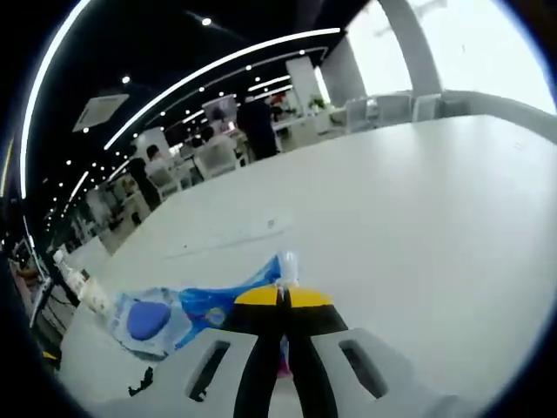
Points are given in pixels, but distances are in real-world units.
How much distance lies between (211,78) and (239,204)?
5012 millimetres

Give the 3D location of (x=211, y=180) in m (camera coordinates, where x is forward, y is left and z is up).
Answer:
(0.888, 0.367, 0.124)

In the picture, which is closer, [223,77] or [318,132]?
[318,132]

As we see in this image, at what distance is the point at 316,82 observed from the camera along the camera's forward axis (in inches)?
176.87

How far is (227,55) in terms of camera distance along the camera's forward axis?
8.804 ft

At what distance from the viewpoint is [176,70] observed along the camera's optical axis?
8.172 ft

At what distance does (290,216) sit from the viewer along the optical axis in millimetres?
334

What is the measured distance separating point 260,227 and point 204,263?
120mm

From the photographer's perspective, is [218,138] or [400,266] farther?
[218,138]

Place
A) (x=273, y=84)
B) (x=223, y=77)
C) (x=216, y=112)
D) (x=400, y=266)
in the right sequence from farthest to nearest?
(x=273, y=84) → (x=223, y=77) → (x=216, y=112) → (x=400, y=266)

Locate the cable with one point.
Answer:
(147, 379)

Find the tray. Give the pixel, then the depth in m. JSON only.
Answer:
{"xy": [144, 320], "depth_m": 0.174}

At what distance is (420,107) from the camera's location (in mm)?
694

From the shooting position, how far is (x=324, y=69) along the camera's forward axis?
468.4cm

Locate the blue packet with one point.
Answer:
[209, 309]

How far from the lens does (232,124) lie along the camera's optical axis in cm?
295.3

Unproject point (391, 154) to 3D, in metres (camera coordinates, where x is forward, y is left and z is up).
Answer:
(0.435, -0.299, 0.139)

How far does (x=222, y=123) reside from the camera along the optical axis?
9.414 feet

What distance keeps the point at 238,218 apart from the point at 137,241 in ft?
1.54

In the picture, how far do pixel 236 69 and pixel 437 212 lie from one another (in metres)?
5.29
